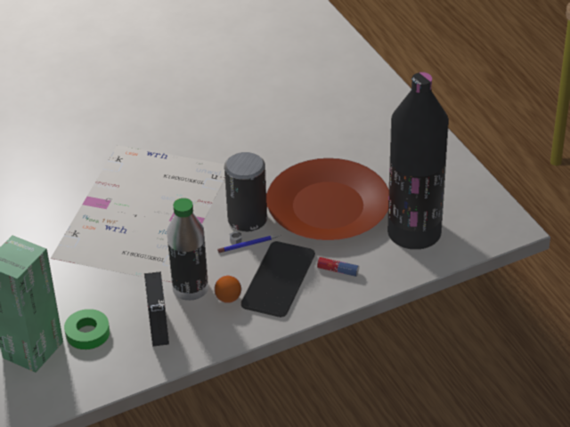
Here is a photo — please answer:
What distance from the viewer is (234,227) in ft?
8.071

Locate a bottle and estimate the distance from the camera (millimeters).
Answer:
(417, 167), 2307 millimeters

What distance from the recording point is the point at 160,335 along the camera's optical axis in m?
2.264

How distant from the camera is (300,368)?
3273 mm

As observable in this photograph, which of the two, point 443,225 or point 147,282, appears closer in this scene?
point 147,282

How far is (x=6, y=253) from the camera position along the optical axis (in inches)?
84.64

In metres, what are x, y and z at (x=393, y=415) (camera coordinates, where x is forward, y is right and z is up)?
(3.168, 0.228, -0.426)

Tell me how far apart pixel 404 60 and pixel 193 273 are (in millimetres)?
1916

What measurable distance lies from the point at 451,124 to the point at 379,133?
1.276 meters

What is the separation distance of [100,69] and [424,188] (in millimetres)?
763

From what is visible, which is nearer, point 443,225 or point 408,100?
point 408,100

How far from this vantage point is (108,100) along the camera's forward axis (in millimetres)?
2733

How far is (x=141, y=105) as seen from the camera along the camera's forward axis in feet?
8.922

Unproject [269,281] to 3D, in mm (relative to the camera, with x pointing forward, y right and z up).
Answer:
(2365, -24, -107)

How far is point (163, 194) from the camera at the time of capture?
253.7 cm

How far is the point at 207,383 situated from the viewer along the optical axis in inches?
127.80

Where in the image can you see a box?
[156,309]

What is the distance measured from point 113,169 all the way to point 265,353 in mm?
493

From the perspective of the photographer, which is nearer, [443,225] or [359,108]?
[443,225]
